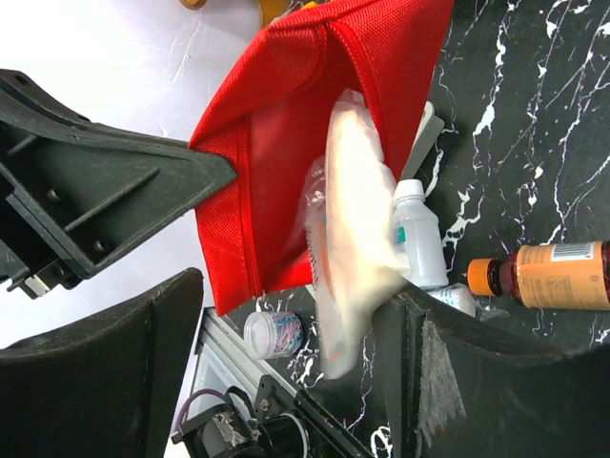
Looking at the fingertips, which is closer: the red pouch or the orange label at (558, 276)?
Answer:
The red pouch is closer.
